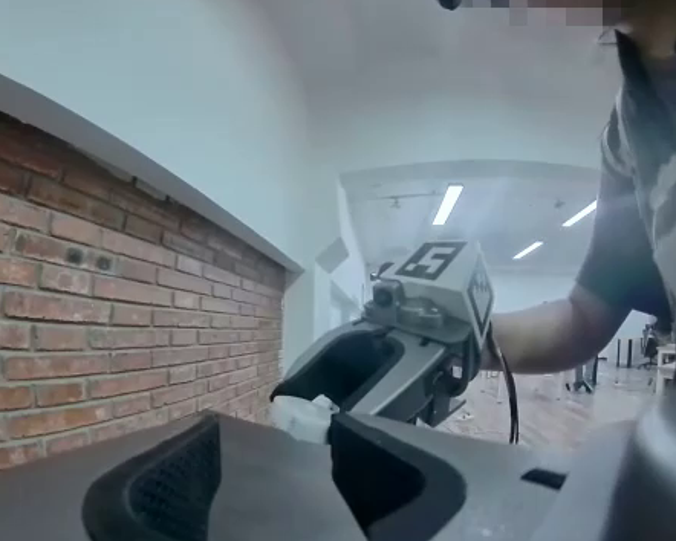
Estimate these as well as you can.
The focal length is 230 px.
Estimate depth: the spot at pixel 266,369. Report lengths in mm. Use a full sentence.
The spot at pixel 266,369 lies at roughly 1094 millimetres from the camera.
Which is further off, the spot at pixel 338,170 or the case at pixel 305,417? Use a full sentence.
Between the spot at pixel 338,170 and the case at pixel 305,417, the more distant from the lens is the spot at pixel 338,170.
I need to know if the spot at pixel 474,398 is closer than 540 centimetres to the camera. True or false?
True.
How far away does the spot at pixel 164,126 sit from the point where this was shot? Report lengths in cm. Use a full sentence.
The z-distance from the camera to the spot at pixel 164,126 is 42.6 centimetres.
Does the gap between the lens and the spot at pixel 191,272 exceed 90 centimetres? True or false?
False.
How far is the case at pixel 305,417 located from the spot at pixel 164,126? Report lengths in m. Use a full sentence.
The real-world distance between the case at pixel 305,417 and the spot at pixel 164,126 is approximately 0.671 metres.
